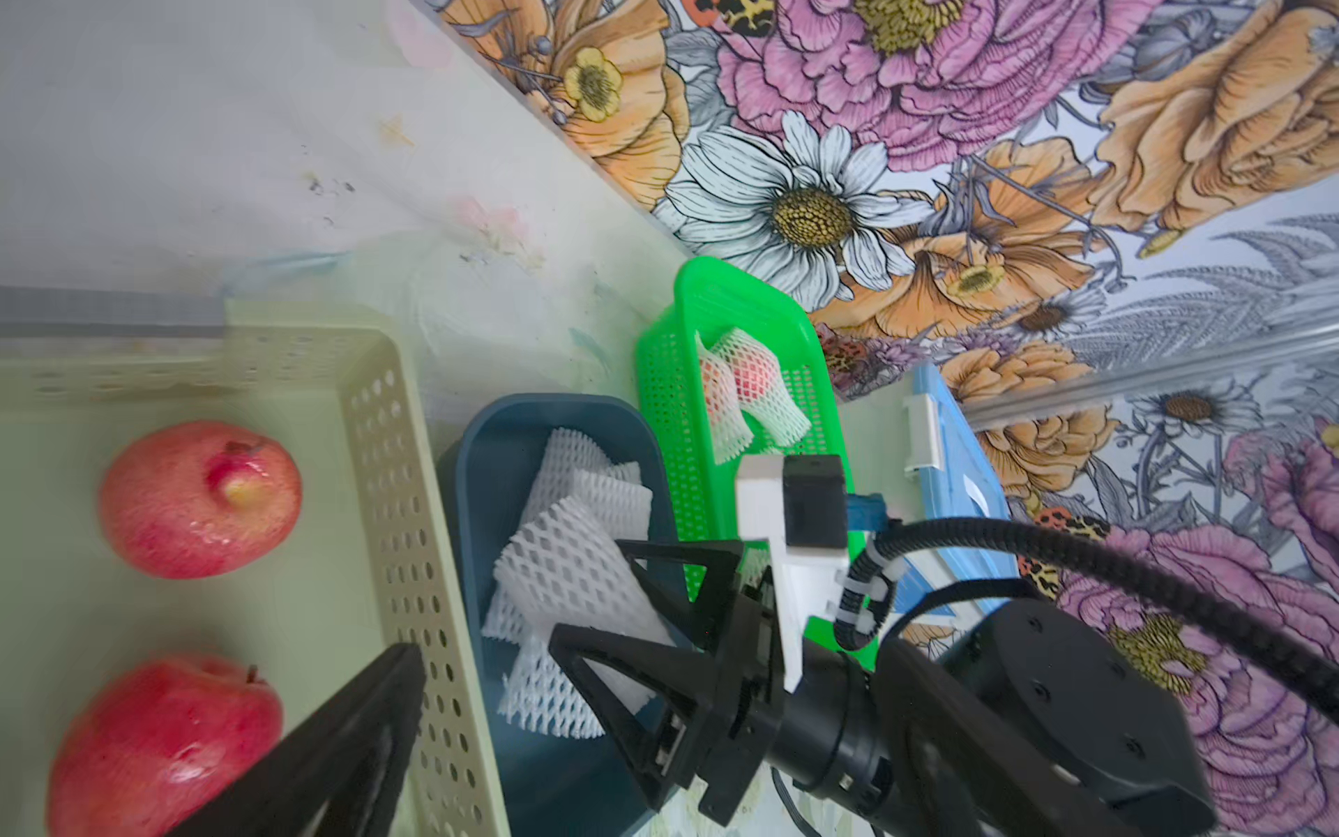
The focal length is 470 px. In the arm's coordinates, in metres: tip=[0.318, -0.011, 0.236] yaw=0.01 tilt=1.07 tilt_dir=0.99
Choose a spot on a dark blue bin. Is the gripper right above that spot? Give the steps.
Dark blue bin: pixel (569, 792)
Going straight down, the gripper lands at: (345, 618)
Offset right in the image ≈ 0.142 m
Offset up in the image ≈ -0.102 m
Image right, in the arm's axes = (cos(yaw), sin(yaw)) = (cos(0.01), sin(0.01)) = (1.000, 0.010)
Image up, in the arm's axes = (-sin(yaw), cos(yaw)) = (-0.010, 1.000)
Move = offset right × image right + offset up × image up = 0.142 × (1.000, 0.010) + (-0.102) × (-0.010, 1.000) = (0.143, -0.101) m
New position = tip + move = (0.318, -0.011) + (0.143, -0.101) = (0.461, -0.112) m
Distance to move = √(0.143² + (-0.101)²) = 0.175 m
Lined up (within 0.02 m)? 0.175 ≥ 0.02, so no
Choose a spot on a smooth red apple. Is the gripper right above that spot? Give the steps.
Smooth red apple: pixel (202, 489)
Going straight down, the gripper lands at: (345, 618)
Offset right in the image ≈ -0.070 m
Offset up in the image ≈ 0.050 m
Image right, in the arm's axes = (cos(yaw), sin(yaw)) = (cos(0.01), sin(0.01)) = (1.000, 0.010)
Image up, in the arm's axes = (-sin(yaw), cos(yaw)) = (-0.010, 1.000)
Move = offset right × image right + offset up × image up = -0.070 × (1.000, 0.010) + 0.050 × (-0.010, 1.000) = (-0.071, 0.049) m
New position = tip + move = (0.318, -0.011) + (-0.071, 0.049) = (0.247, 0.038) m
Distance to move = √((-0.071)² + 0.049²) = 0.086 m
Lined up (within 0.02 m)? 0.086 ≥ 0.02, so no
